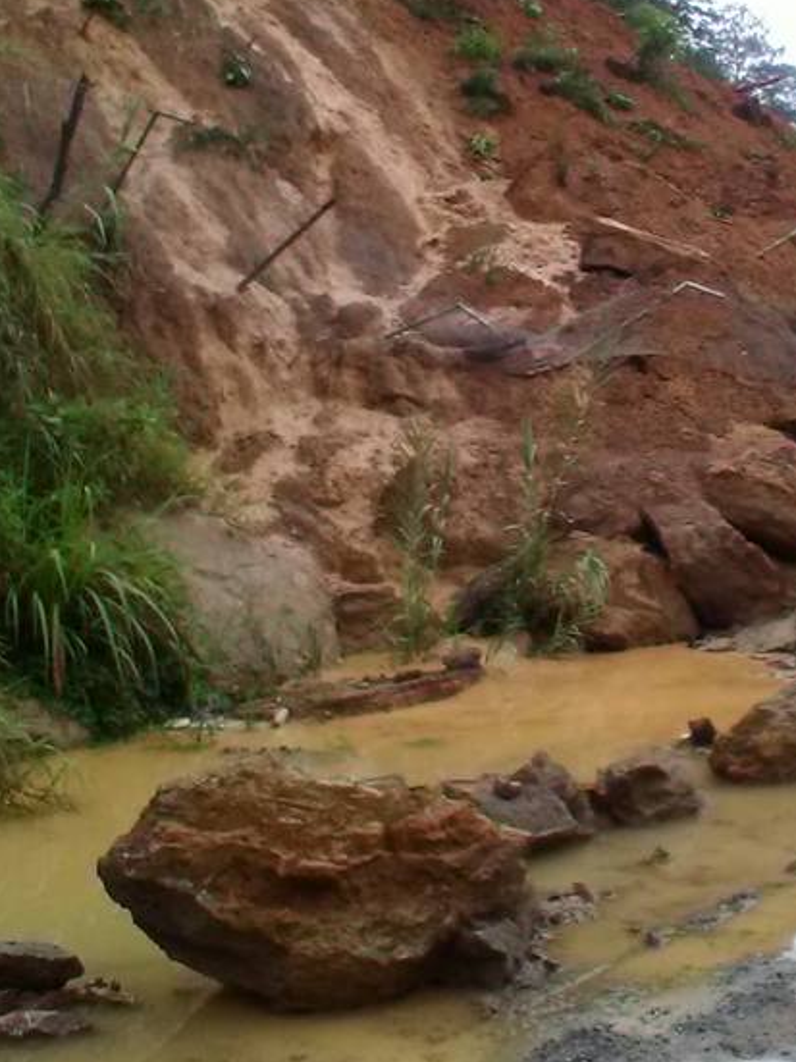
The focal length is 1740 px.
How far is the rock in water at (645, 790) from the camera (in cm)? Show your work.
Opposite edges: (590, 802), (695, 781)
Physical span ≈ 34.1 cm
Span in the image = sqrt((695 - 590)^2 + (802 - 781)^2) = 107 px
Distance from the camera = focal length * physical span / span in the image = 1740 * 34.1 / 107 = 554.5 cm
